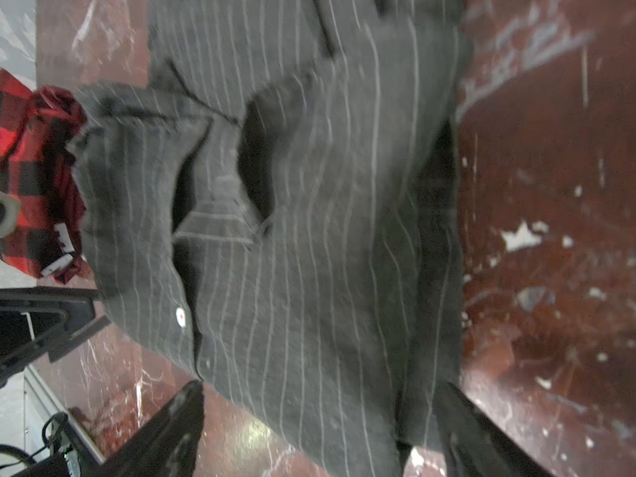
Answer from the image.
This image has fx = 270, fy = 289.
Operator: Find the depth of the surface at (x=233, y=58). In inches, please. Round it. Format: JSON
Robot: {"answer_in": 6}
Operator: Estimate the true distance between the surface at (x=24, y=74) and the surface at (x=17, y=405). In inches, please. Round it. Format: JSON
Robot: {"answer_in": 25}
Operator: The surface at (x=24, y=74) is how far from the camera, in inches? Round it. Format: JSON
Robot: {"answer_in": 20}
Operator: Which of the surface at (x=518, y=90) and the surface at (x=212, y=25) is at the front, depth-wise? Format: JSON
Robot: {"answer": "surface at (x=518, y=90)"}
Operator: Give the depth of the surface at (x=17, y=405) relative to the camera. In inches, please. Round it. Format: JSON
Robot: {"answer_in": 21}
